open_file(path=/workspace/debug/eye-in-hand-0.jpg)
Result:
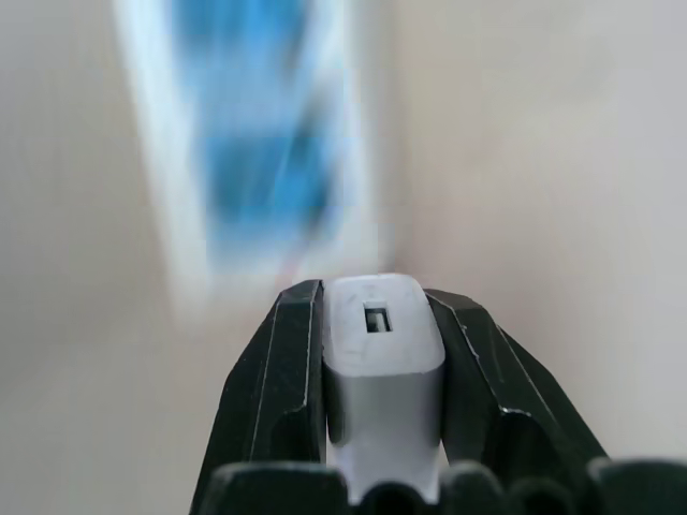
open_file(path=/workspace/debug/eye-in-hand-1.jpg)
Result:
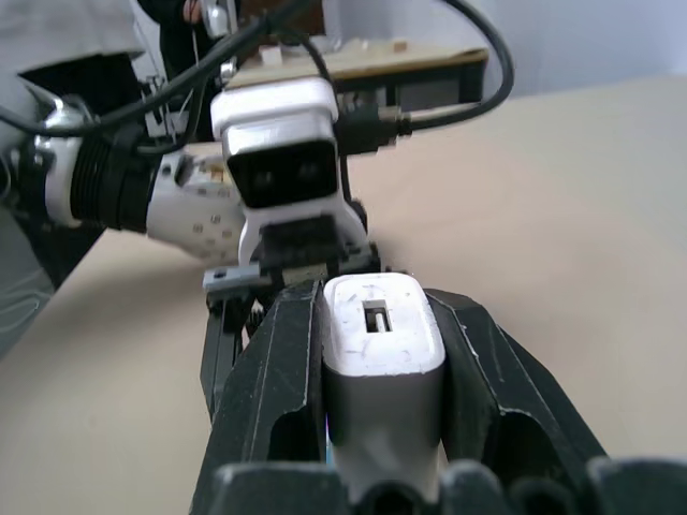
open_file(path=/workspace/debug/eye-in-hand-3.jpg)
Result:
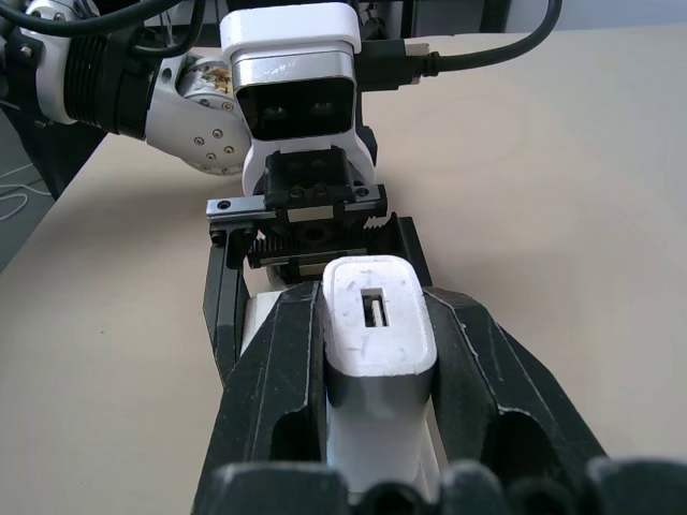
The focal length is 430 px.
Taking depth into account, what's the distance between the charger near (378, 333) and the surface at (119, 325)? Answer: 6.2 in
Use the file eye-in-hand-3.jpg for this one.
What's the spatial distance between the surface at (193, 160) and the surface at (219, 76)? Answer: 2.0 in
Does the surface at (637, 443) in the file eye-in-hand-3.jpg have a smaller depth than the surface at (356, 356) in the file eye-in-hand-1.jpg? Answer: no
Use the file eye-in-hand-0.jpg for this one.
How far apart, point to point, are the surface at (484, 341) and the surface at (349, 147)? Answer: 3.5 in
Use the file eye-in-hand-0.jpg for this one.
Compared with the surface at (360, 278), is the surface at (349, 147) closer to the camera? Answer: no
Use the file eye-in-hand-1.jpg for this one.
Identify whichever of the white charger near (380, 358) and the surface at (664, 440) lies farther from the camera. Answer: the surface at (664, 440)
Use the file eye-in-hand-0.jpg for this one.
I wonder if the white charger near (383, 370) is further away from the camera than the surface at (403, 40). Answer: no
